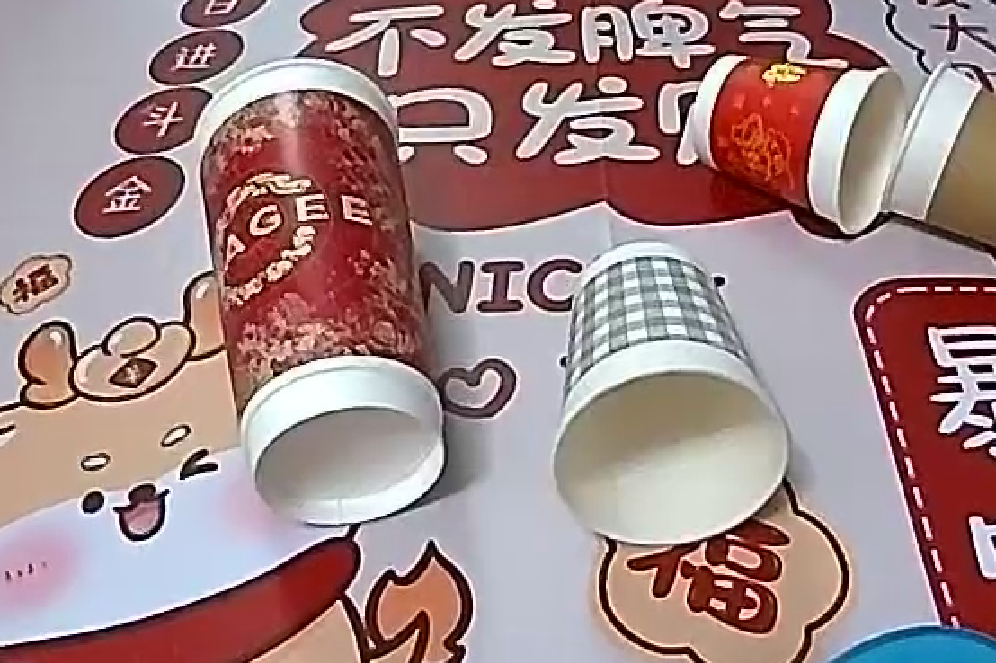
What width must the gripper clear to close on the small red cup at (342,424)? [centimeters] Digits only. 6.6
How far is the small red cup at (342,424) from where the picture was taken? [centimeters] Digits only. 33.6
